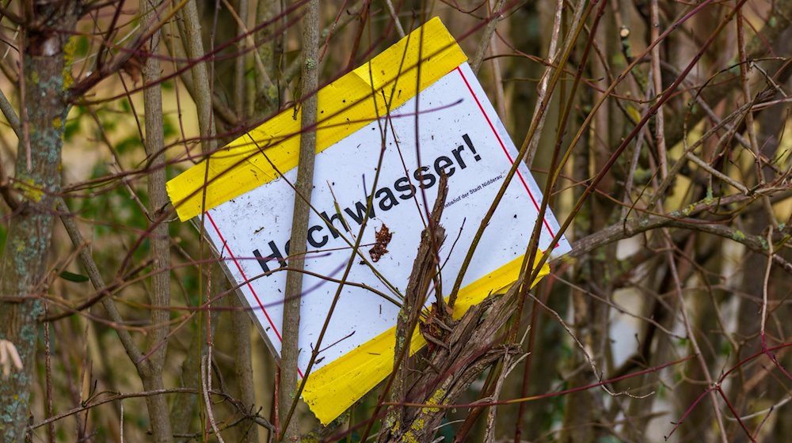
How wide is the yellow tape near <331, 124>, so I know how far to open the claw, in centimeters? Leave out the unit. 4.6
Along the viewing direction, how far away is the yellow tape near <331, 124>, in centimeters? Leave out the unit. 112.3
